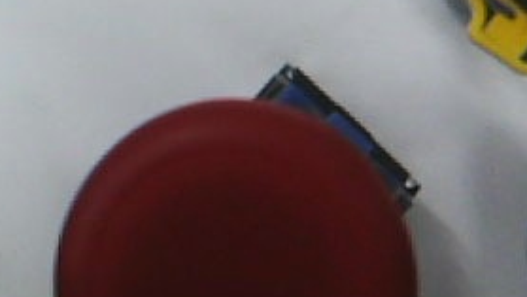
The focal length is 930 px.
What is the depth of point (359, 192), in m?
0.095
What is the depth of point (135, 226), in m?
0.096
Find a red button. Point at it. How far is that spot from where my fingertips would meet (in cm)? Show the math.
Where the fingertips would meet: pixel (257, 279), depth ≈ 11.6 cm
Red button: pixel (240, 284), depth ≈ 9.4 cm
Forward = object depth - fingertip depth = 9.4 - 11.6 = -2.2 cm
Right of the fingertips ≈ -0.2 cm
Down from the fingertips ≈ -0.6 cm
Straight-line distance = sqrt(forward^2 + right^2 + down^2) = sqrt((-2.2)^2 + (-0.2)^2 + (-0.6)^2) = 2.3 cm
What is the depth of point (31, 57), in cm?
17.7
